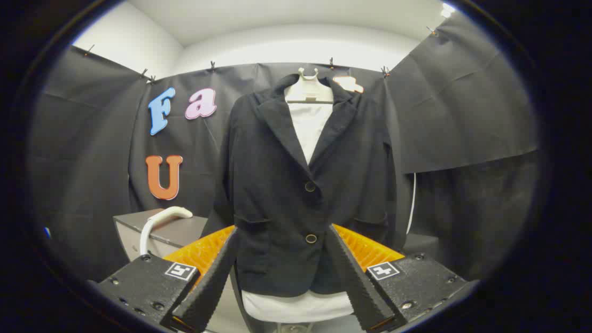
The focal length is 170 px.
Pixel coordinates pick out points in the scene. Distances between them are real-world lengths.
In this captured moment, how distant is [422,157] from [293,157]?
2.371 feet

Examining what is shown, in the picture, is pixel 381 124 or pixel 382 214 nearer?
pixel 382 214

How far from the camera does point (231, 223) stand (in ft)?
1.40

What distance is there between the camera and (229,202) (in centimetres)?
43.3

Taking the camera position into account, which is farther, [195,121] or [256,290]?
[195,121]

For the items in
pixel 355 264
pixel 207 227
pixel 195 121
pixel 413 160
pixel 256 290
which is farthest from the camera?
pixel 195 121

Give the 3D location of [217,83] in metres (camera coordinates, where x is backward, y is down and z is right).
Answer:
(-0.909, -0.607, -0.486)

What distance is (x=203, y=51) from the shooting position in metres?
1.09

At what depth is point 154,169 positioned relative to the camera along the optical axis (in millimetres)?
834

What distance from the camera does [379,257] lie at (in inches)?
3.50

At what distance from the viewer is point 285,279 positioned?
0.957ft

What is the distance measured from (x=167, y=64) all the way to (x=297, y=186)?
182.3cm

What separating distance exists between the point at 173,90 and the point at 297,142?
44.03 inches

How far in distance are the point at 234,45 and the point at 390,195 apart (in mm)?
1598

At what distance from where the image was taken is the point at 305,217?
339 mm

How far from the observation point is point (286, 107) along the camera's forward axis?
1.326 ft

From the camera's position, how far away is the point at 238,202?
1.183 ft

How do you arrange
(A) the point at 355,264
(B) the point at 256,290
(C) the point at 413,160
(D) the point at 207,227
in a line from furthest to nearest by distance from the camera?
(C) the point at 413,160 → (D) the point at 207,227 → (B) the point at 256,290 → (A) the point at 355,264

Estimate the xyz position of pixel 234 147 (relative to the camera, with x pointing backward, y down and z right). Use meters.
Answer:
(-0.401, -0.052, -0.147)

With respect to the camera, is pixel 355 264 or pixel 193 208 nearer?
pixel 355 264

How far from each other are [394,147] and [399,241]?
1.991 feet

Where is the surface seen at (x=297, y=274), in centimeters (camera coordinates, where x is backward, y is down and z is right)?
(-29.6, 25.4, 0.7)

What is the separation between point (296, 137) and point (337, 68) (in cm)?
91.0
